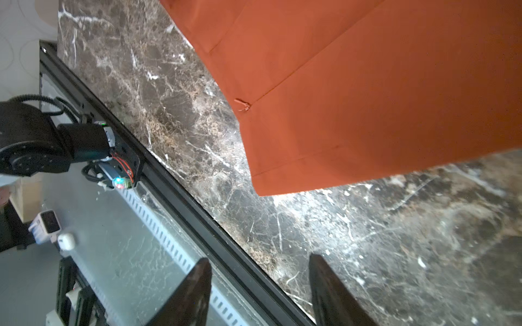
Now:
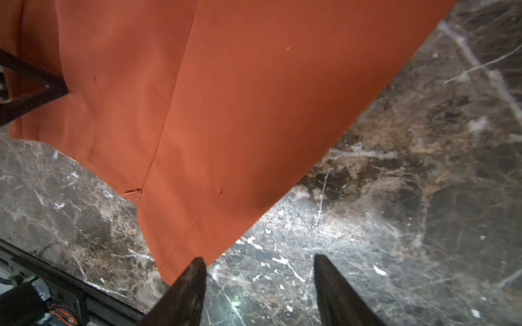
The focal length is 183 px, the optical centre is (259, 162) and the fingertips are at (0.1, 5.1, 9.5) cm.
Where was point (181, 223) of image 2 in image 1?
[287, 152]
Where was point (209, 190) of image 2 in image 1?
[326, 140]
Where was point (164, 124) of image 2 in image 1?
[308, 61]
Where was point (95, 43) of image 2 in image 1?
out of view
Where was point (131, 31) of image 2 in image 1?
out of view
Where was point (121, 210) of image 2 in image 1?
[215, 110]
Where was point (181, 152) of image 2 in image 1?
[313, 95]
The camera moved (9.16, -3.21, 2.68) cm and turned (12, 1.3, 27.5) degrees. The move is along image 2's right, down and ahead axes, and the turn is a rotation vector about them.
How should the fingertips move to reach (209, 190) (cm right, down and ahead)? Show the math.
Same point in image 1: (326, 140)
Lens distortion: small
Corrected for the turn = (326, 140) rotated by (-12, -1.3, -27.5) degrees = (312, 150)
Parallax in x = 312 - 209 = 103 px
Pixels from centre = 312 - 259 = 53 px
Depth = (focal length * move right - pixels from centre * move ahead) / parallax = (183 * 9.16 - 53 * 2.68) / 103 = (1676.28 - 142.04) / 103 = 1534.24 / 103 = 14.9 cm
Right of the camera ~ -4.1 cm
Down from the camera ~ 2.1 cm
Offset = (right, down, depth) - fingertips = (-4.1, 2.1, 14.9) - (0.1, 5.1, 9.5) = (-4.2, -3.0, 5.4) cm
Between the fingers? no
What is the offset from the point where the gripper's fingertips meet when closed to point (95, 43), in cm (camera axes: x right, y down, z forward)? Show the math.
Same point in image 1: out of view, so can't triangulate
Depth ~ 16.7 cm
Right of the camera ~ -15.0 cm
Down from the camera ~ -10.1 cm
Offset = (right, down, depth) - fingertips = (-15.0, -10.1, 16.7) - (0.1, 5.1, 9.5) = (-15.1, -15.2, 7.2) cm
Between the fingers? no
